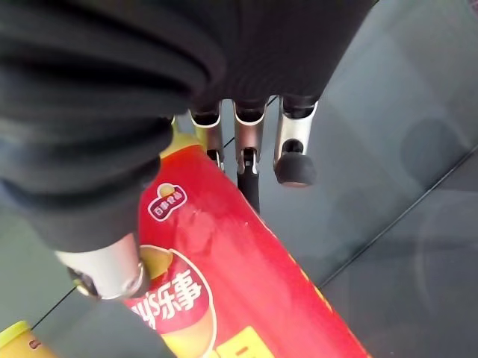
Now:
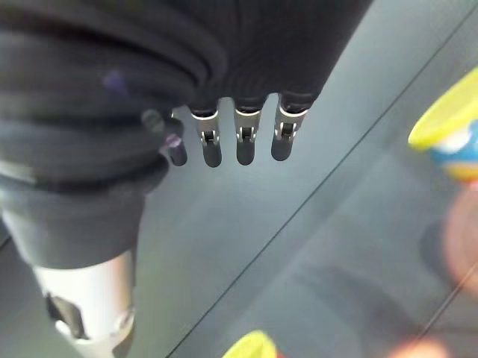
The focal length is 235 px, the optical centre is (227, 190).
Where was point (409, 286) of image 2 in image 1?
[388, 185]
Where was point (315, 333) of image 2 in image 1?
[287, 224]
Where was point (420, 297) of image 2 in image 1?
[396, 198]
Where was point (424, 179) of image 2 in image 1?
[427, 73]
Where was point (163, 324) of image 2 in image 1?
hidden
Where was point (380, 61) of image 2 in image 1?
out of view
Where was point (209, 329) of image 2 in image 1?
hidden
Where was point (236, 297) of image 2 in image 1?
hidden
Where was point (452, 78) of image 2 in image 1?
out of view
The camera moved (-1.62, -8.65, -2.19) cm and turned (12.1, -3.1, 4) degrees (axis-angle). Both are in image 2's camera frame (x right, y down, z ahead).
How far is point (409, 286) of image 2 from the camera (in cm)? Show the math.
In image 1: (388, 185)
Lens distortion: small
With the camera's turn undone = (388, 185) rotated by (-12.1, 3.1, -4) degrees = (411, 224)
Shift in y = 224 - 286 = -62 px
Pixels from centre = 224 - 190 = 34 px
Depth = (focal length * move down - pixels from centre * move ahead) / shift = (235 * (-8.65) - 34 * (-2.19)) / (-62) = (-2032.75 - (-74.46)) / (-62) = -1958.29 / (-62) = 31.6 cm
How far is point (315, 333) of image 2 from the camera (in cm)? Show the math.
In image 1: (287, 224)
Lens distortion: small
With the camera's turn undone = (287, 224) rotated by (-12.1, 3.1, -4) degrees = (309, 273)
Shift in y = 273 - 333 = -60 px
Pixels from centre = 273 - 190 = 83 px
Depth = (focal length * move down - pixels from centre * move ahead) / shift = (235 * (-8.65) - 83 * (-2.19)) / (-60) = (-2032.75 - (-181.77)) / (-60) = -1850.98 / (-60) = 30.8 cm
